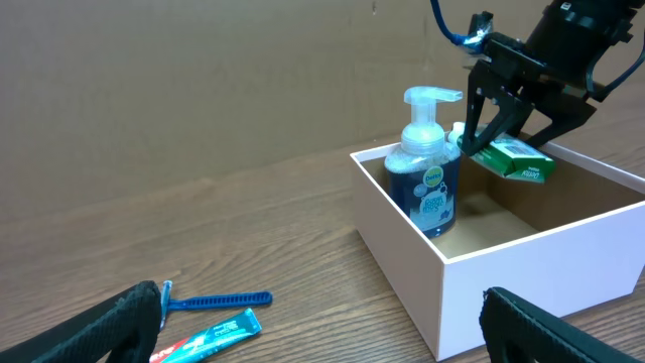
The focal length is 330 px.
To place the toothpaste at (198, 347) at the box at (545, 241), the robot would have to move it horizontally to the right in the image.
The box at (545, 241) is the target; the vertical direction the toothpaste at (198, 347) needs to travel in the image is up.
